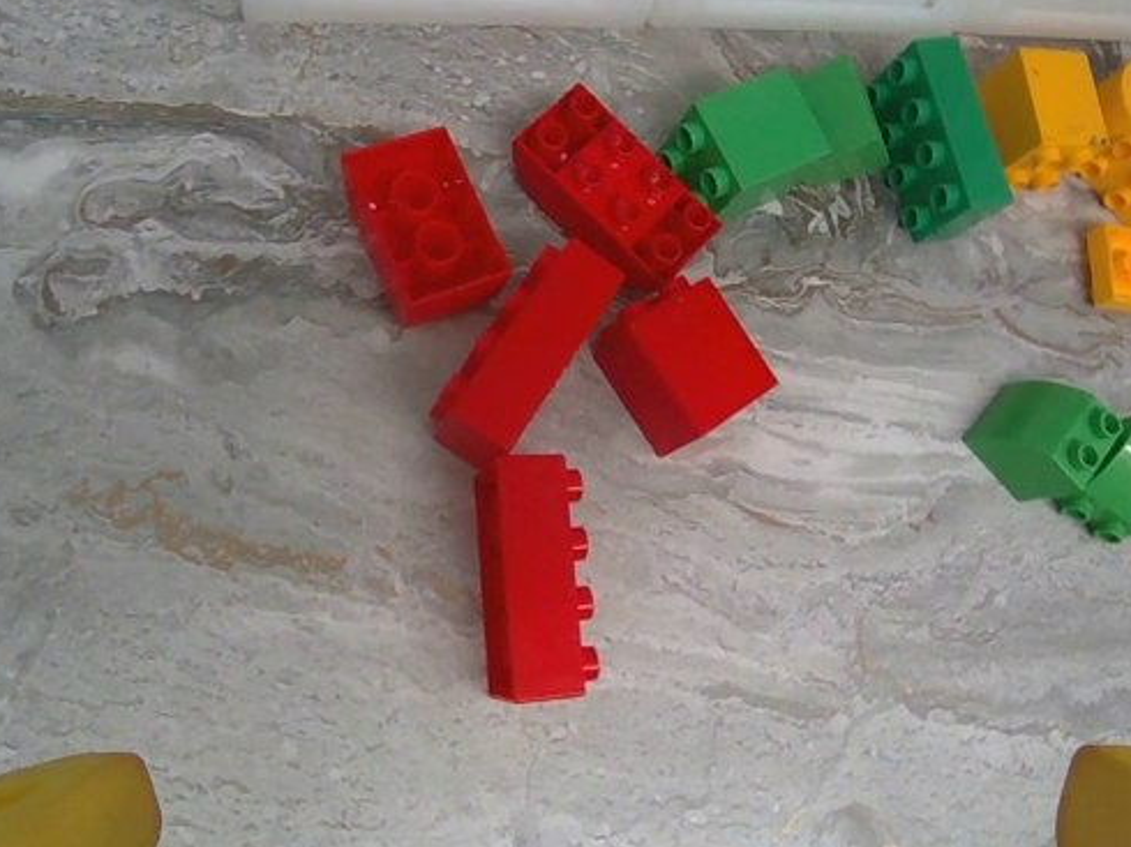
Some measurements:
### Which horizontal direction does the red block at x=437, y=255 take toward the orange lego at x=1037, y=98 in this image, right or left?
Options: left | right
right

### Going by the image alone, is the green brick at x=945, y=174 on the right or the left of the red block at x=437, y=255?
Options: right | left
right

### Is the red block at x=437, y=255 narrow enough relative to a 8.4cm gripper opening?
Options: Yes | No
Yes

### To reach the red block at x=437, y=255 in this image, which way should the orange lego at x=1037, y=98 go vertically?
Options: down | up
down

